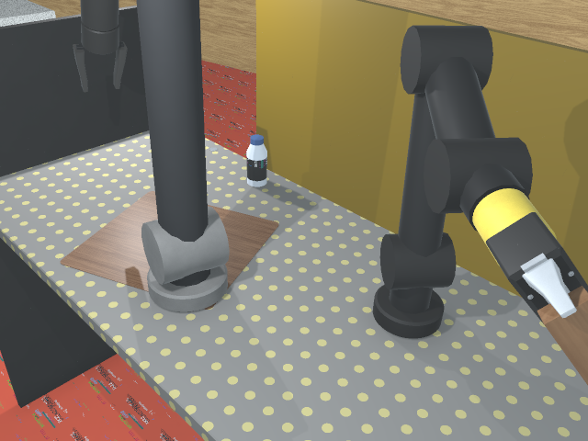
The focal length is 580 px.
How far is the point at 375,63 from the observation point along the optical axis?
1476 millimetres

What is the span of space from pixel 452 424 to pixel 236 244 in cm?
53.2

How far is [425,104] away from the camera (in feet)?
2.561

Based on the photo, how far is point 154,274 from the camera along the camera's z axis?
38.50 inches

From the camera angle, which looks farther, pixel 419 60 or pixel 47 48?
pixel 47 48

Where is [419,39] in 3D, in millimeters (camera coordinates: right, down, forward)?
(158, -228, 733)

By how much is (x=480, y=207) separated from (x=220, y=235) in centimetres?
47.0

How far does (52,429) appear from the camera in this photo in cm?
165.9

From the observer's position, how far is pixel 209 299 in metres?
0.977

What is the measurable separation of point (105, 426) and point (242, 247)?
88.0 centimetres

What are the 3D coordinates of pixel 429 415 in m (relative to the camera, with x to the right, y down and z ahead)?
(0.190, 0.273, 0.812)

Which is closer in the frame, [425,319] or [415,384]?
[415,384]

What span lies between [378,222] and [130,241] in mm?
775

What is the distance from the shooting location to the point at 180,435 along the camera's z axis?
1.655 m

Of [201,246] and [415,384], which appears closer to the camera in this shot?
[415,384]

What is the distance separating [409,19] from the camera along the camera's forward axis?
4.462 ft

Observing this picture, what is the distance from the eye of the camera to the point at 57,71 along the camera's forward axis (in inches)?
54.71
